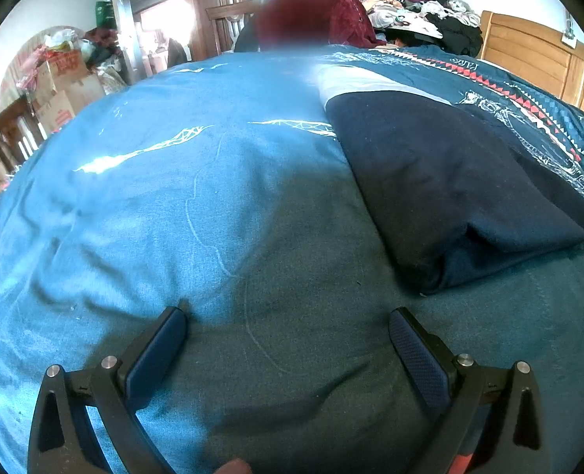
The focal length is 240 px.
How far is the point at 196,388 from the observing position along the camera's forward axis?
0.260 ft

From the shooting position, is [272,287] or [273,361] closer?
[273,361]

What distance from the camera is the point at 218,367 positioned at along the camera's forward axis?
8.6 cm

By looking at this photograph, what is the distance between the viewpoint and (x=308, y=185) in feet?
0.507

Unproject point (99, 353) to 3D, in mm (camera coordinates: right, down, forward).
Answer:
(-100, 60, 85)

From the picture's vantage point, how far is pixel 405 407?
69mm

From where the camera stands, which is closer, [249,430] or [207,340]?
[249,430]

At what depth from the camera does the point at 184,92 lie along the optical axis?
13.57 inches

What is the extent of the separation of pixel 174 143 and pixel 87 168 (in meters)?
0.131

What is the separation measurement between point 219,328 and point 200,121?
0.239 metres

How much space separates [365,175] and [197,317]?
12.5 centimetres

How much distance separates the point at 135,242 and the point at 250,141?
0.124m

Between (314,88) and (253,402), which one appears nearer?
(253,402)

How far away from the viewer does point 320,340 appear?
93 millimetres

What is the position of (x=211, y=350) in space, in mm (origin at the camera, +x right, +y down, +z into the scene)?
(-34, 48, 91)

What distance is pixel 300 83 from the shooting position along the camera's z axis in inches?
13.51

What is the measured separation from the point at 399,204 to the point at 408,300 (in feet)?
0.160

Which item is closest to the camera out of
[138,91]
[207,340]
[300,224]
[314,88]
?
[207,340]

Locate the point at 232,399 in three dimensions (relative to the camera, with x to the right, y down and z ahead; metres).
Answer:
(-0.023, 0.064, 0.077)

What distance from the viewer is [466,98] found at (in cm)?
31.0

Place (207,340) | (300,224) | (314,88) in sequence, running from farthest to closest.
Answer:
1. (314,88)
2. (300,224)
3. (207,340)

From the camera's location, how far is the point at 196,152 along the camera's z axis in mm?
188

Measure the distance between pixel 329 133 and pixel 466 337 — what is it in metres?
0.193
